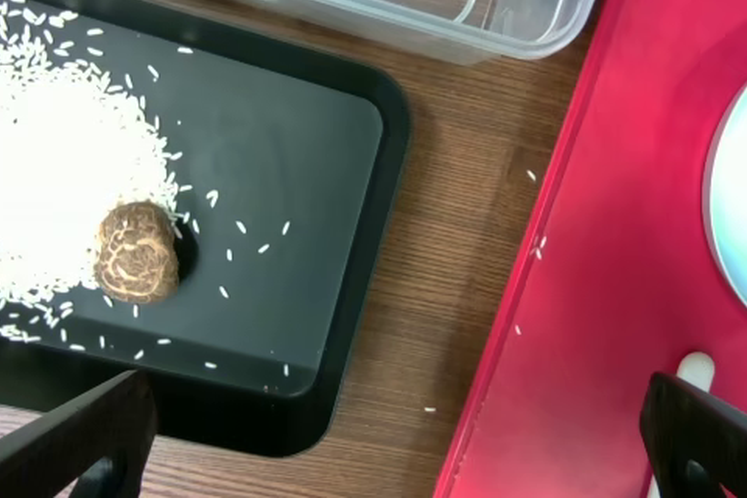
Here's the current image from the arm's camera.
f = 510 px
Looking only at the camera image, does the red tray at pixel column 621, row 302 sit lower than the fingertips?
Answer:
no
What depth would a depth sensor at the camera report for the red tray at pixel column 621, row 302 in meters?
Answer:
0.287
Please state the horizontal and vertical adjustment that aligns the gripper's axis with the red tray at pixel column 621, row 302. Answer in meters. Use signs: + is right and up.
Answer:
(0.126, -0.097)
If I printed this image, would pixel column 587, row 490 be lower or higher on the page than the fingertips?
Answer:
lower
